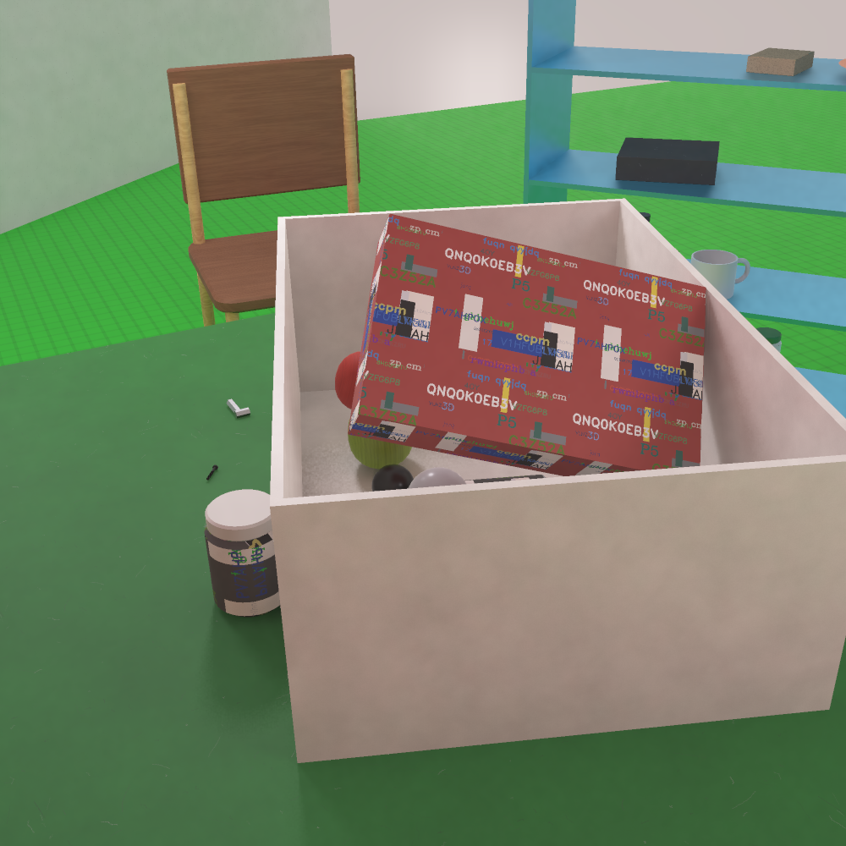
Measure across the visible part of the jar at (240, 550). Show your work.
True size ≈ 10.6 cm
Edge pixels: (234, 491), (247, 615)
Size in the image = √((247 - 234)² + (615 - 491)²) = 125 px
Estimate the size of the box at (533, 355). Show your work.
True size ≈ 30.3 cm
Edge pixels: (364, 323), (703, 388)
Size in the image = √((703 - 364)² + (388 - 323)²) = 345 px
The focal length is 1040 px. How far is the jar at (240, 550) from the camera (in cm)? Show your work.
Depth = focal length · true size / size in the image = 1040 · 10.6 / 125 = 88.2 cm
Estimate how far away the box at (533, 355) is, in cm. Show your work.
Depth = focal length · true size / size in the image = 1040 · 30.3 / 345 = 91.3 cm
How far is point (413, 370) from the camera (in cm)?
85.8
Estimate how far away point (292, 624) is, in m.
0.689
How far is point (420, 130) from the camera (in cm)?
539.0
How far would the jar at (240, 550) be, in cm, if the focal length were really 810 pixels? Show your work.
Depth = focal length · true size / size in the image = 810 · 10.6 / 125 = 68.7 cm
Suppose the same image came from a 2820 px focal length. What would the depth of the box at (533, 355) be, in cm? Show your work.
Depth = focal length · true size / size in the image = 2820 · 30.3 / 345 = 247.7 cm
